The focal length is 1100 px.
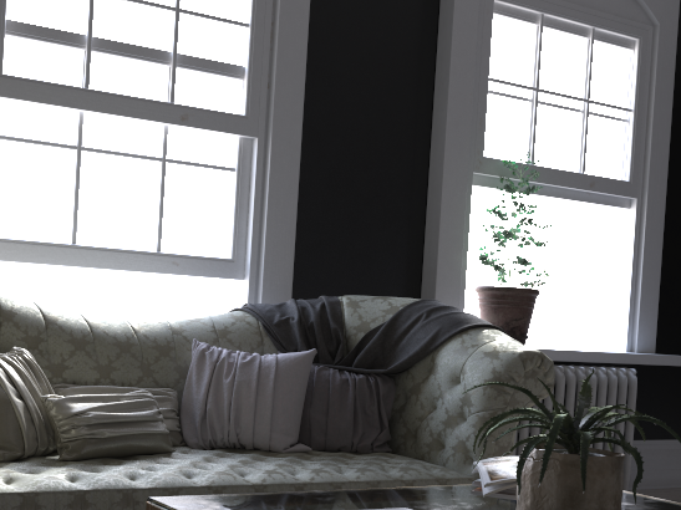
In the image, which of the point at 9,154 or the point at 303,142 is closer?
the point at 9,154

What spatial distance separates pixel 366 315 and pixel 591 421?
2570mm

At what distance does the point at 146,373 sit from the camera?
4.63 metres

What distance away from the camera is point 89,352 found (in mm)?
4514

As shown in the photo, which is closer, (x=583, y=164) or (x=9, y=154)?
(x=9, y=154)

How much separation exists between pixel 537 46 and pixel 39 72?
120 inches

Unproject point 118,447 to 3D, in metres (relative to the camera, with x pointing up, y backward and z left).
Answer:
(-0.71, -4.03, 0.82)

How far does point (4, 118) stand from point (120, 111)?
1.73 ft

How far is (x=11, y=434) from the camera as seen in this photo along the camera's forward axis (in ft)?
12.6

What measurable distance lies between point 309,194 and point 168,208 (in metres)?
0.83

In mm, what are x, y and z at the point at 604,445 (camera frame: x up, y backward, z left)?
(-1159, -6634, -1601)

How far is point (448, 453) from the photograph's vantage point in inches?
179

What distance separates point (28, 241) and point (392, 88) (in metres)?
2.25

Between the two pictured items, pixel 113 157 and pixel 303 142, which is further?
pixel 303 142

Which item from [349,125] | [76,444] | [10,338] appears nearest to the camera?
[76,444]

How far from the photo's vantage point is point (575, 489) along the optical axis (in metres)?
2.41

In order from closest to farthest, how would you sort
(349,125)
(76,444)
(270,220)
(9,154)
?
(76,444) → (9,154) → (270,220) → (349,125)

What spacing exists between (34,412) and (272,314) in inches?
55.2

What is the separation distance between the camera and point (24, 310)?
14.5ft

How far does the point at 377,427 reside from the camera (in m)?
4.73

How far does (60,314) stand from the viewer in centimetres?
456

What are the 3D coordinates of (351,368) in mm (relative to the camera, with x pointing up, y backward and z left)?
(-503, -4849, -49)

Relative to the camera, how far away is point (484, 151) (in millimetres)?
6474
